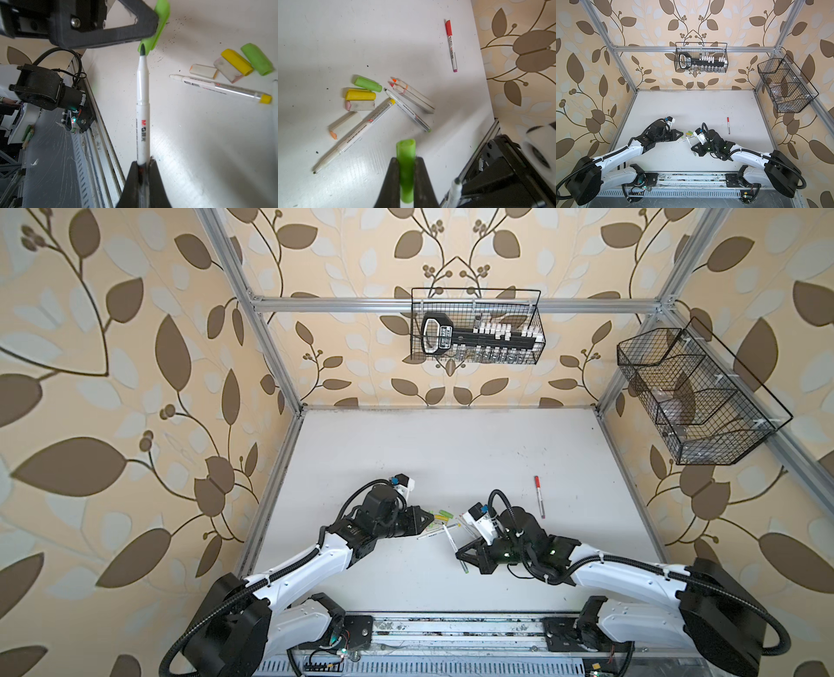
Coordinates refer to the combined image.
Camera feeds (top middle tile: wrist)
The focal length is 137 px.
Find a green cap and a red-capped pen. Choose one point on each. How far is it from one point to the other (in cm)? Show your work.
Green cap: at (406, 154), depth ~ 8.5 cm
Red-capped pen: at (451, 46), depth ~ 39.9 cm
Gap across the image ~ 20.0 cm
Depth gap = 39.9 - 8.5 = 31.4 cm
Total distance = sqrt(gap across the image**2 + depth gap**2) = sqrt(20.0**2 + 31.4**2) = 37.2 cm
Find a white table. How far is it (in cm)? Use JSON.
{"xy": [296, 29], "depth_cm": 15.4}
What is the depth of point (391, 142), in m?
0.22
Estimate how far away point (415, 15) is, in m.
0.31
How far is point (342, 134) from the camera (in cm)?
16.9
